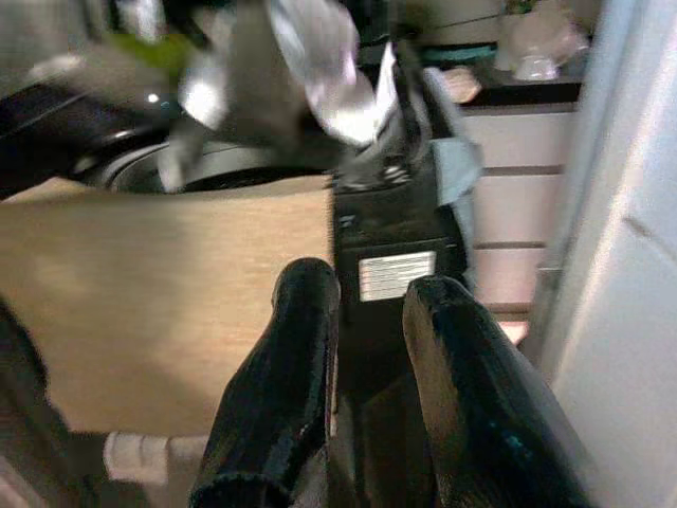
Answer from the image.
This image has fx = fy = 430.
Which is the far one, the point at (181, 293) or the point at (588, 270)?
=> the point at (181, 293)
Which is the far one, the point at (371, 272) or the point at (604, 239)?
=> the point at (371, 272)
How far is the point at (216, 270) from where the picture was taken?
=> around 14.3 in
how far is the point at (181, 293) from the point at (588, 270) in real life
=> around 12.9 in
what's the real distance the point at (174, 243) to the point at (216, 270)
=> around 1.6 in
